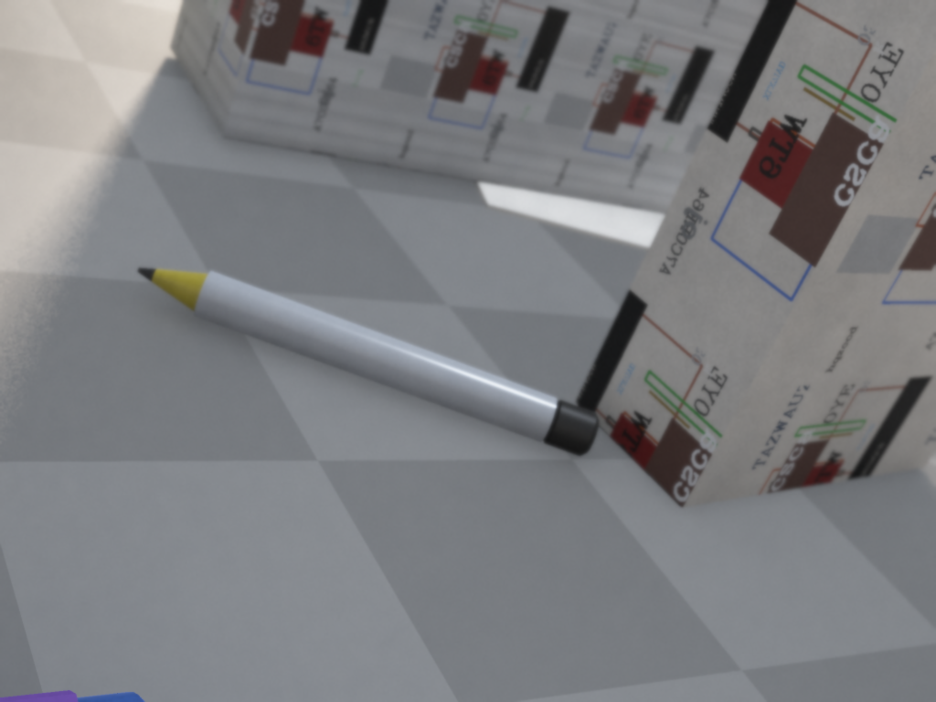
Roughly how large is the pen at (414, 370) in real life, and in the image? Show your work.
Physical span ≈ 9.5 cm
Opposite edges: (138, 269), (595, 436)
Apparent span = √((595 − 138)² + (436 − 269)²) = 487 px
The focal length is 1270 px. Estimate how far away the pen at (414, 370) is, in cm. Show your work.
Depth = focal length × physical span ÷ apparent span = 1270 × 9.5 ÷ 487 = 24.8 cm
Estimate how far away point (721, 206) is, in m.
0.242
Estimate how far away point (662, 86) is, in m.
0.373
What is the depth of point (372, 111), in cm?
33.8
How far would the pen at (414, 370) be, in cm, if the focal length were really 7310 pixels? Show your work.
Depth = focal length × physical span ÷ apparent span = 7310 × 9.5 ÷ 487 = 142.6 cm
